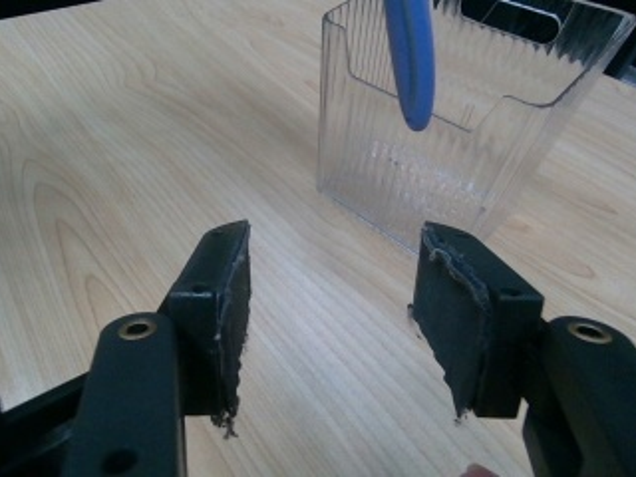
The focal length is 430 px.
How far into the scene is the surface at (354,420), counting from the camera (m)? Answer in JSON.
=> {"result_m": 0.181}
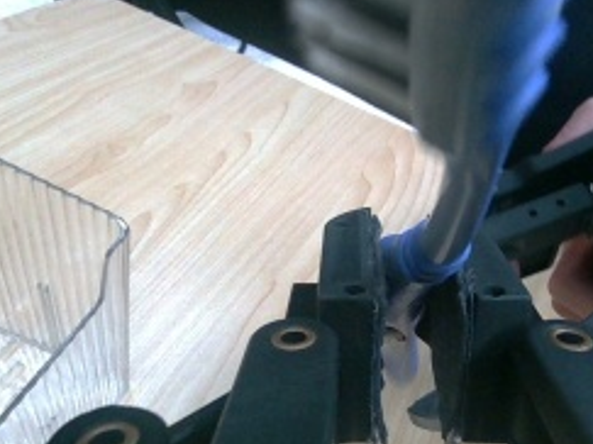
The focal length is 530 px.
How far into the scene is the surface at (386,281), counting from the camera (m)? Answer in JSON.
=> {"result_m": 0.094}
